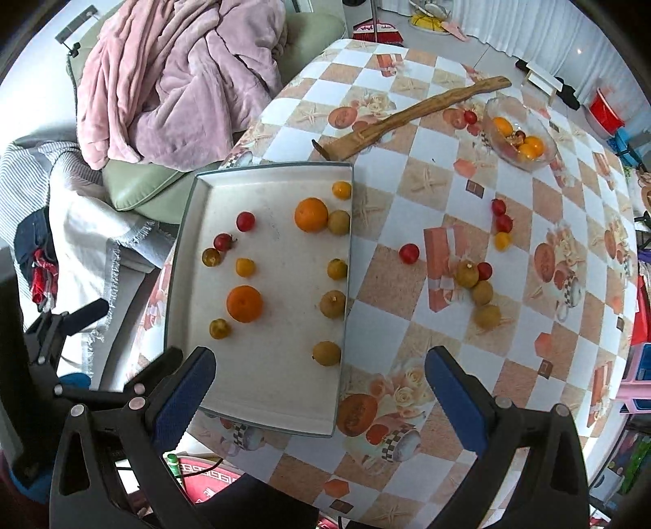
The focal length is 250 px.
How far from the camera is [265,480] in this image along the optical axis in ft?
0.766

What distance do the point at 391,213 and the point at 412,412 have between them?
0.223 m

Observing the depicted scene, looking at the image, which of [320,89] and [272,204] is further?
[320,89]

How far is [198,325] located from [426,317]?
265mm

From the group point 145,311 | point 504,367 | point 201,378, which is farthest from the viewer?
point 145,311

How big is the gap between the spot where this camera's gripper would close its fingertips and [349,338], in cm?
13.2

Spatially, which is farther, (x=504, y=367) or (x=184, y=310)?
(x=184, y=310)

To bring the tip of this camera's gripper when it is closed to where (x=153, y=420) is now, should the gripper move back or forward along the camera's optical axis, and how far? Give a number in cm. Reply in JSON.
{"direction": "back", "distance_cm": 7.2}

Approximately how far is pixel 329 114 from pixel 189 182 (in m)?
0.527

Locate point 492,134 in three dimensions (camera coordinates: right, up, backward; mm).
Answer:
(234, 193, -235)

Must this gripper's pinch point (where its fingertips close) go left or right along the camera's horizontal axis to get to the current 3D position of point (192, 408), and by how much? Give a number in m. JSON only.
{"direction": "left", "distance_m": 0.052}

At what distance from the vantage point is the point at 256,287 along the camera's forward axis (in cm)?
27.6

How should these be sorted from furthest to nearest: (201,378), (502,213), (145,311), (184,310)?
1. (145,311)
2. (184,310)
3. (502,213)
4. (201,378)

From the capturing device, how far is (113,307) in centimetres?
65.2

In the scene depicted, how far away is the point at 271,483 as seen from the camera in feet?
0.760

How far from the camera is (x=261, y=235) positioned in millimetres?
287

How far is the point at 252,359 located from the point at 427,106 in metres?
0.423

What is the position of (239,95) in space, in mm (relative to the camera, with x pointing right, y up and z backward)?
(-196, 448, -475)

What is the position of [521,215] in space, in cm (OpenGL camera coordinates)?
(26.3, 8.0, -23.9)

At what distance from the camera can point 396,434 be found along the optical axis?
22.3cm

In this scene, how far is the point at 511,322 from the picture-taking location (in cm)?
22.0

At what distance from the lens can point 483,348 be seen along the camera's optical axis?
0.223 meters

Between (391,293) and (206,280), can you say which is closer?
(391,293)

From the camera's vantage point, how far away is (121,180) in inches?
19.77

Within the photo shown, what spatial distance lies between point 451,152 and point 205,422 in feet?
1.597

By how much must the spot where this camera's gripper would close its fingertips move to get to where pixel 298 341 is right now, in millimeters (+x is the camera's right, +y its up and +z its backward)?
(-23, -31, -129)

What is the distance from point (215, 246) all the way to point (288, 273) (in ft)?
0.310
